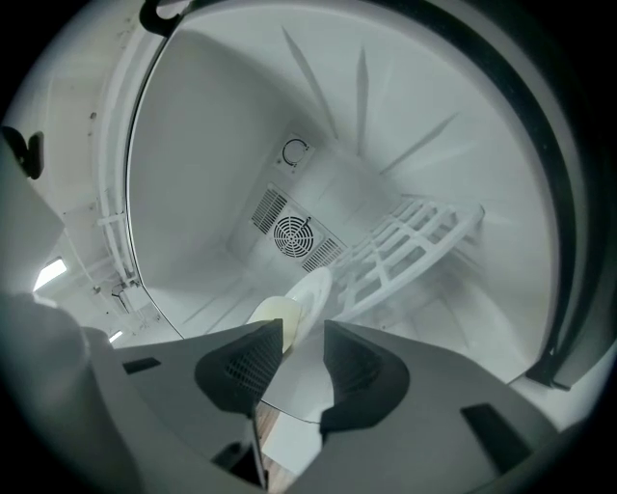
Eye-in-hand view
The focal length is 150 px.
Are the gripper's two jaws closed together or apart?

Slightly apart

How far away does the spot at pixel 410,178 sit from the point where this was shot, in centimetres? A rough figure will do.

Somewhere near 10 cm.

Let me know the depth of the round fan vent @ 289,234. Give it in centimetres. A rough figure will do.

Approximately 27 cm.

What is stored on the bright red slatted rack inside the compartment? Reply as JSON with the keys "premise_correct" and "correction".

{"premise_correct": false, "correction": "The slatted rack is white, not red."}

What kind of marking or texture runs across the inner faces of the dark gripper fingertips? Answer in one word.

Ridges

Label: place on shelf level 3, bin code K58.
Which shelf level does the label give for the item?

Level 3

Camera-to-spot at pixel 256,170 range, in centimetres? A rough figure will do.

I'd estimate 24 cm.

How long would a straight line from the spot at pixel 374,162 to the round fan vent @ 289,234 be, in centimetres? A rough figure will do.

Somewhere around 18 cm.

